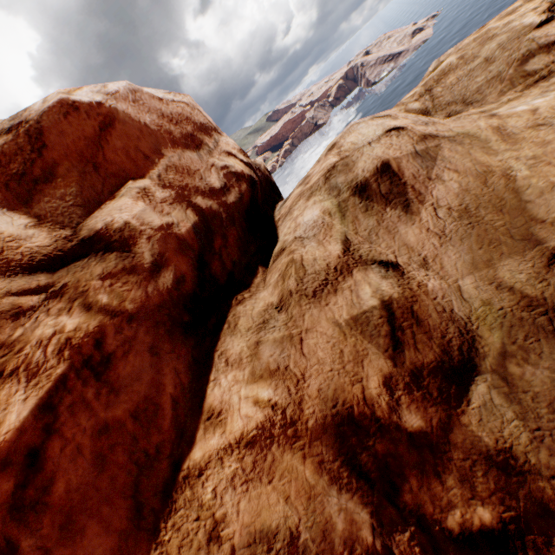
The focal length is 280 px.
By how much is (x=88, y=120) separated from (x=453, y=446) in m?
5.69

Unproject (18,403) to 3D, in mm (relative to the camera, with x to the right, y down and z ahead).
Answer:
(-1993, 972, 2137)

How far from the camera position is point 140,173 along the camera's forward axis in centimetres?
382

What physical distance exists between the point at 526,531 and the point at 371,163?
432cm

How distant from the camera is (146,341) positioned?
270 cm

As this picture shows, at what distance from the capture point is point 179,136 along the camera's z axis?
4.45 metres

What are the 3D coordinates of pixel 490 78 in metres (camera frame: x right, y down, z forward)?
(3.89, -3.63, 5.07)

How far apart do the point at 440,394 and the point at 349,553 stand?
158cm

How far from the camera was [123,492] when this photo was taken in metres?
2.32

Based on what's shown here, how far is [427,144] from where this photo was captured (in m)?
4.05

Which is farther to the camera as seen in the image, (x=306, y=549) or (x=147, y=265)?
(x=147, y=265)

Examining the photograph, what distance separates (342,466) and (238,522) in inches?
38.9

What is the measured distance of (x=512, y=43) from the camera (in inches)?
191

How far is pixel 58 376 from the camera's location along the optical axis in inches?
89.6

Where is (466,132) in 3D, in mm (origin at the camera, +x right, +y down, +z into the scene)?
(2722, -2087, 3986)

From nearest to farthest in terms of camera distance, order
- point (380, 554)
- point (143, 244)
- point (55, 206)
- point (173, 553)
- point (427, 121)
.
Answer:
point (173, 553) → point (380, 554) → point (143, 244) → point (55, 206) → point (427, 121)

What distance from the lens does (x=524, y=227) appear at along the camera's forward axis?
2963 millimetres

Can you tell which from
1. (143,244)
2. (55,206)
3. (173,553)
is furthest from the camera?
(55,206)

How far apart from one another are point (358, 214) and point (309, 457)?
3.14 m

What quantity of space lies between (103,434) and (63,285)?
1460mm

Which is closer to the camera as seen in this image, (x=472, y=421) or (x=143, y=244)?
(x=472, y=421)

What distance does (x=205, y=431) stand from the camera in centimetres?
266
